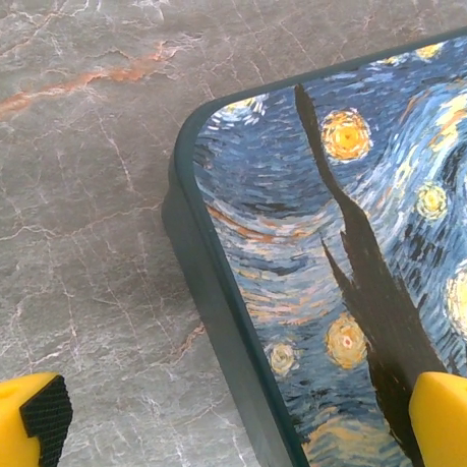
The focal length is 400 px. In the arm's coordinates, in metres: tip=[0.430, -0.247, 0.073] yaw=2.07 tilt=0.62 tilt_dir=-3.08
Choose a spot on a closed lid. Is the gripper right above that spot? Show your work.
Closed lid: at (391, 224)
Spot straight below the gripper: (238, 393)
Error right in the picture: about 0.034 m
Error up in the picture: about 0.039 m
Picture right, in the arm's axes = (cos(yaw), sin(yaw)) = (cos(2.07), sin(2.07)) = (-0.479, 0.878)
Picture up, in the arm's axes = (-sin(yaw), cos(yaw)) = (-0.878, -0.479)
Move = error right * picture right + error up * picture up = 0.034 * (-0.479, 0.878) + 0.039 * (-0.878, -0.479) = (-0.051, 0.011) m
New position = tip + move = (0.430, -0.247) + (-0.051, 0.011) = (0.379, -0.236) m
Length of the move = sqrt((-0.051)^2 + 0.011^2) = 0.052 m
Lined up (within 0.02 m)? 0.052 >= 0.02, so no
